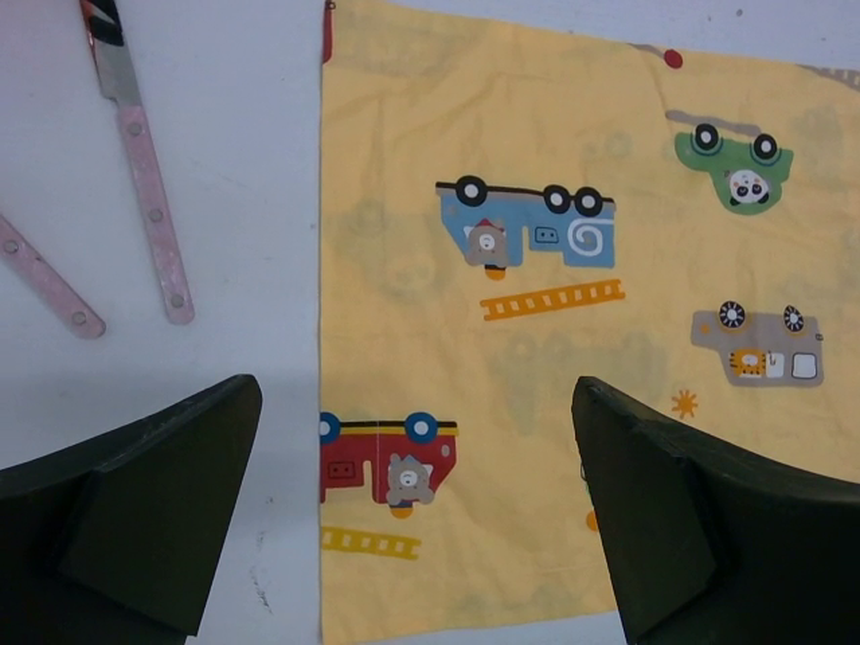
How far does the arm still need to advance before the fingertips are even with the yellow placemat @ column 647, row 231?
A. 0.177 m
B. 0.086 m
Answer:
A
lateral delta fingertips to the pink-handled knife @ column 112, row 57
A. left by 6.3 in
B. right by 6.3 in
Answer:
A
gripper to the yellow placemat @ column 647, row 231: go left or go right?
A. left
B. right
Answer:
B
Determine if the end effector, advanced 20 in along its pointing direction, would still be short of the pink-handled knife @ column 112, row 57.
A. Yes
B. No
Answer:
B
